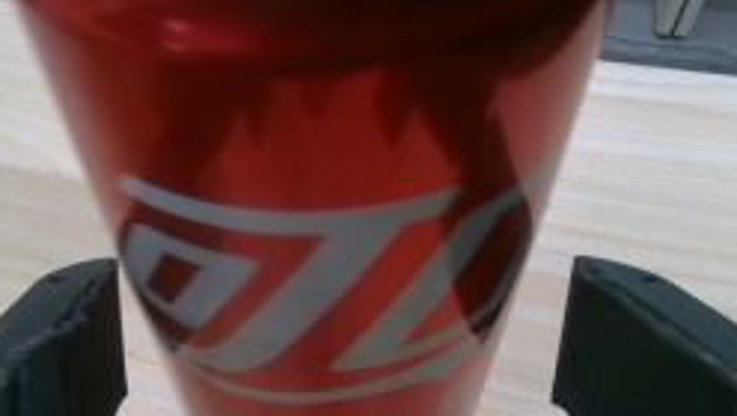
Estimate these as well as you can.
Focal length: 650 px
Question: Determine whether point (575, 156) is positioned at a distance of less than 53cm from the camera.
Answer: Yes.

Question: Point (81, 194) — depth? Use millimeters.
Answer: Depth: 228mm.

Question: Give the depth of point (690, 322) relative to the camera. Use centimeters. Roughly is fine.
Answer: Around 8cm.

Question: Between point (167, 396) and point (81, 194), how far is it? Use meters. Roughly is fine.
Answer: 0.09m

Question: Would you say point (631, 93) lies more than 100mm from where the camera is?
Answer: Yes.

